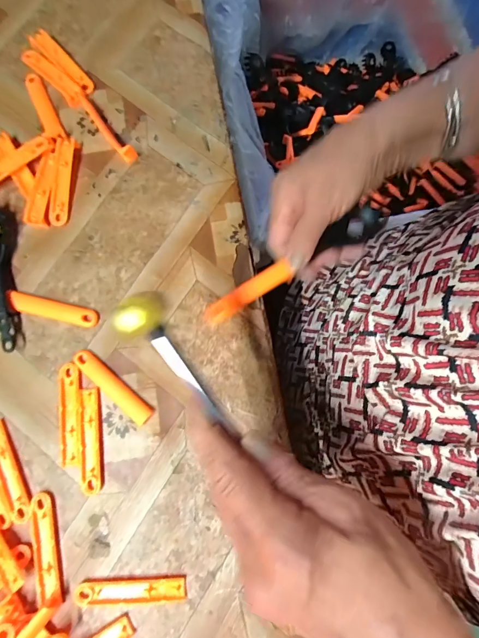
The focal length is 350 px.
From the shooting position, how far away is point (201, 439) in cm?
18.1

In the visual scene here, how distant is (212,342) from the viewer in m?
0.28

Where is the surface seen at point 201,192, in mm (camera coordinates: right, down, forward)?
(-33, -109, 299)

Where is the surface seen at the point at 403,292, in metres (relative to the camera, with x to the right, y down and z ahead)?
(0.113, -0.018, 0.241)

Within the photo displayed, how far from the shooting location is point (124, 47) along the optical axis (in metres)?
0.33

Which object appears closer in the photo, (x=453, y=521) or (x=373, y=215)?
(x=453, y=521)

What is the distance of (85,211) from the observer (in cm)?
29.7

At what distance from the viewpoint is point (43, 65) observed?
1.034 ft

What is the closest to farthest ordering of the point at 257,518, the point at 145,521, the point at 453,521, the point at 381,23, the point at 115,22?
1. the point at 257,518
2. the point at 453,521
3. the point at 145,521
4. the point at 115,22
5. the point at 381,23

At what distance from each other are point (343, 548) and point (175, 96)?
362mm

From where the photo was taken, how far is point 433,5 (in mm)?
850

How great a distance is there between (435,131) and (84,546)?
405mm

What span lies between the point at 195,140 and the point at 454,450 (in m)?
0.30

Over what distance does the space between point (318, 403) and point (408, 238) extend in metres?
0.17

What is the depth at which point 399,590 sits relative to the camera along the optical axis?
0.15 meters

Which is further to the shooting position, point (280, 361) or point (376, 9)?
point (376, 9)

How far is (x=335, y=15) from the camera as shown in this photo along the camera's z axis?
3.140 feet

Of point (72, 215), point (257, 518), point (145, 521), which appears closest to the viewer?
point (257, 518)

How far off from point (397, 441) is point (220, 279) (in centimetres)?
17.2

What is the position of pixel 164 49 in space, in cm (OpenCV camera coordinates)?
(-7.1, -25.4, 32.8)

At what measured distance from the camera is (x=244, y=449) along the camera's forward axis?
0.18 m

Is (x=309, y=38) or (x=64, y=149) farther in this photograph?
(x=309, y=38)

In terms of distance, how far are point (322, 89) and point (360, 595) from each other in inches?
36.00
